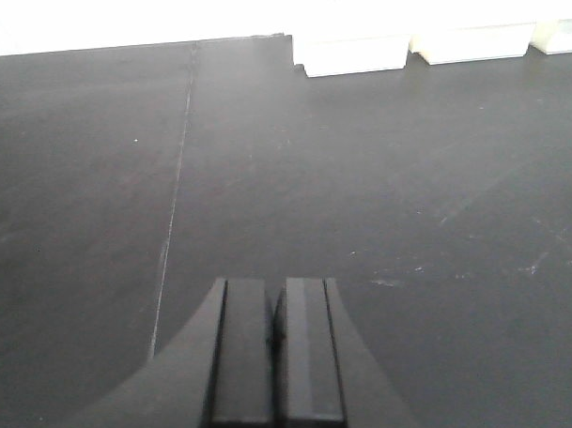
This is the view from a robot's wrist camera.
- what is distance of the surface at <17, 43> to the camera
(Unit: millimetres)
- 716 mm
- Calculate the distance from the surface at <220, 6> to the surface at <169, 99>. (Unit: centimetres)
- 27.7 cm
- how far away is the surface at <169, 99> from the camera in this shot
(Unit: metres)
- 0.559 m
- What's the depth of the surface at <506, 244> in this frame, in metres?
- 0.326 m
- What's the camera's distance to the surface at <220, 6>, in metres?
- 0.746 m
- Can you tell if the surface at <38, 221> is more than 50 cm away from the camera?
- No
